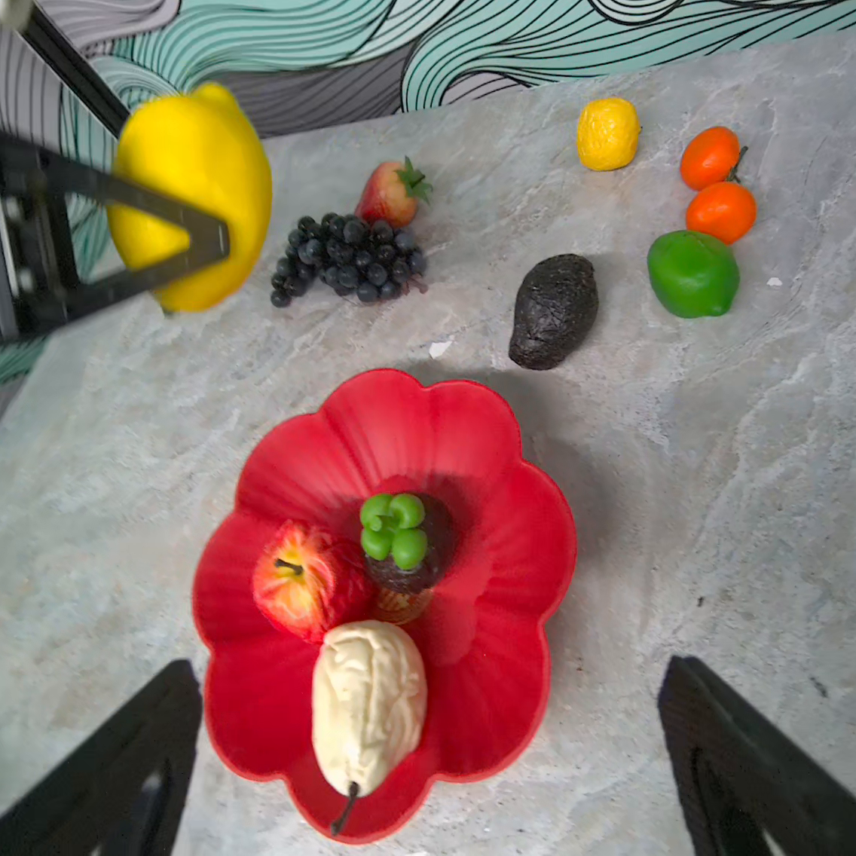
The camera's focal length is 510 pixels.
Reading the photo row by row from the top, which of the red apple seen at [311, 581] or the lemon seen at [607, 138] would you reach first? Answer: The lemon.
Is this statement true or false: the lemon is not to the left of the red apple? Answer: True.
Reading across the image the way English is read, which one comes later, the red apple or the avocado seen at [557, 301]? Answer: The avocado.
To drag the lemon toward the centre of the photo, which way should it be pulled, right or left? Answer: Left.
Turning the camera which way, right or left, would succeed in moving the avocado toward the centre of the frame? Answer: Right.
